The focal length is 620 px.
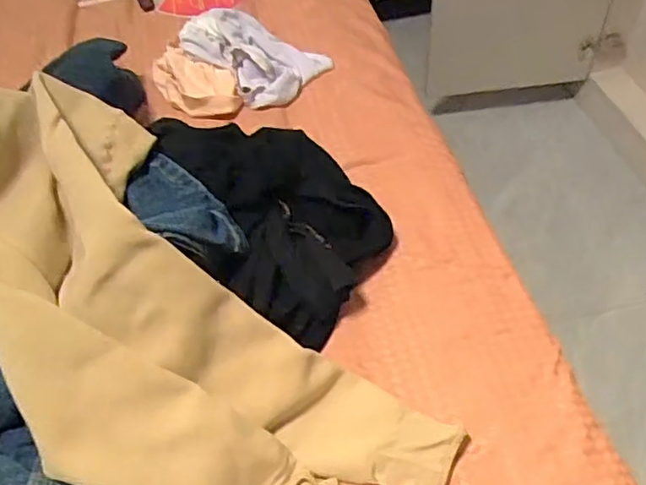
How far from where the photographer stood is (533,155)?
5.122 ft

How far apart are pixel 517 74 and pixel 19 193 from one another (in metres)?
1.363

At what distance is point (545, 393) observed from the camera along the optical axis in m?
0.600

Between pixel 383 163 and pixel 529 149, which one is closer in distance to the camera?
pixel 383 163

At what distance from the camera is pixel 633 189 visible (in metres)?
1.417

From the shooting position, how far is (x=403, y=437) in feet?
1.877

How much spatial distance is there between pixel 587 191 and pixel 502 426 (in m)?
0.997

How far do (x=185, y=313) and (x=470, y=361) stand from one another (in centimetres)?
28.8

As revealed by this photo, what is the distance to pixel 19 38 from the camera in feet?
3.431

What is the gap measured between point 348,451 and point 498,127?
4.297ft

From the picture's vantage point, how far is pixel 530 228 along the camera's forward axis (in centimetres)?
136.5

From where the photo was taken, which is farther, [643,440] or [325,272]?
[643,440]

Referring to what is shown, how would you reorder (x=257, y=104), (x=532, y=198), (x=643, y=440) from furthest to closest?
(x=532, y=198)
(x=643, y=440)
(x=257, y=104)

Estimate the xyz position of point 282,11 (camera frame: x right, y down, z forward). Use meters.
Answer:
(-0.069, -0.394, 1.059)

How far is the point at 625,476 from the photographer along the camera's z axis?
1.800ft

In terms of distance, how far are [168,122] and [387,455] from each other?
0.452 m

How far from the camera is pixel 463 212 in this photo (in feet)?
2.515

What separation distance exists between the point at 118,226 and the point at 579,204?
1155mm

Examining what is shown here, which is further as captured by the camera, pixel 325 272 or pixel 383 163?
pixel 383 163

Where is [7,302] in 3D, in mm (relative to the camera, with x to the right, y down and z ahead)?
(-258, 49, 507)

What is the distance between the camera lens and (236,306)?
0.579m

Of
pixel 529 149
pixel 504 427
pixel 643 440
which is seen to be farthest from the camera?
pixel 529 149

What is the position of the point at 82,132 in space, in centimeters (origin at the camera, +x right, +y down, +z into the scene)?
(-26.2, -12.0, 67.6)
